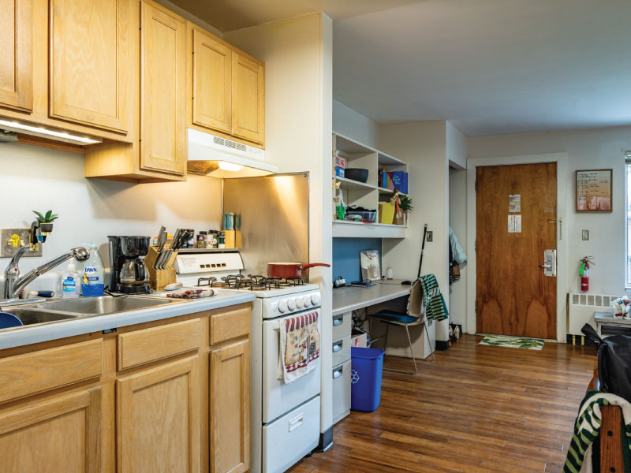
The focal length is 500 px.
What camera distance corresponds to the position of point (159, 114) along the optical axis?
2.34 meters

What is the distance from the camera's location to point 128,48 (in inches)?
86.0

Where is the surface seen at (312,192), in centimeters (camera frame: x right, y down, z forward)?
(-2, -26, 292)

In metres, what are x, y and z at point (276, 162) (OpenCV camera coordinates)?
(-0.24, -0.46, 3.06)

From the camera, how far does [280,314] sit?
2.49 m

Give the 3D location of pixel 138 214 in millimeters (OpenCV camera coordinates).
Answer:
(-941, -115, 2633)

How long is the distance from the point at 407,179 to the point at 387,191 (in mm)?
551

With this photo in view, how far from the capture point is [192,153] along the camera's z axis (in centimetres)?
252

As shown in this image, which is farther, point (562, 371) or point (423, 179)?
point (423, 179)

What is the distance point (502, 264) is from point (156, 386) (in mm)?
5224

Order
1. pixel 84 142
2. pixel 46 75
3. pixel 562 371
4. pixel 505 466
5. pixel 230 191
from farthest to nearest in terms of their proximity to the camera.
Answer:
pixel 562 371
pixel 230 191
pixel 505 466
pixel 84 142
pixel 46 75

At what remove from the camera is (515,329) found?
615 cm

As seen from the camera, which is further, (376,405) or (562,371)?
(562,371)

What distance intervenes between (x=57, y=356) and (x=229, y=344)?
86cm

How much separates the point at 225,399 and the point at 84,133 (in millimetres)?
1293

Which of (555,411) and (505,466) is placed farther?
(555,411)

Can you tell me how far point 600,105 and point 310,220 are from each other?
3.52 meters

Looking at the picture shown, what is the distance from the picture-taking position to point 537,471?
103 inches

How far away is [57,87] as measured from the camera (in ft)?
6.19

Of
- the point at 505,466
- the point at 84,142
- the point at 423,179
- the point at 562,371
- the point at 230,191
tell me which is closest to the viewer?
the point at 84,142

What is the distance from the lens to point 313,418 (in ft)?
9.09

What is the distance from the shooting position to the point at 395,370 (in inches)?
179

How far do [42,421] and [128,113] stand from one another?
1.30 metres
